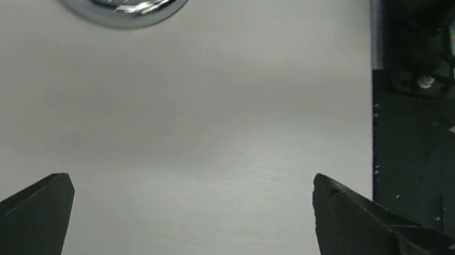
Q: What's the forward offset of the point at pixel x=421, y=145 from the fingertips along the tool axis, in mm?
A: About 163 mm.
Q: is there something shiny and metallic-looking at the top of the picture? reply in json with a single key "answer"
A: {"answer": "yes"}
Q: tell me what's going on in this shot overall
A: the camera looks down on a mostly empty, pale grey surface, with the dark gripper fingers showing at the bottom left and bottom right. part of a shiny, rounded silver object is cut off by the top edge. past the right edge of the surface there's a dark area with some small light specks.
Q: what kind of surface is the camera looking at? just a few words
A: a plain, pale grey tabletop
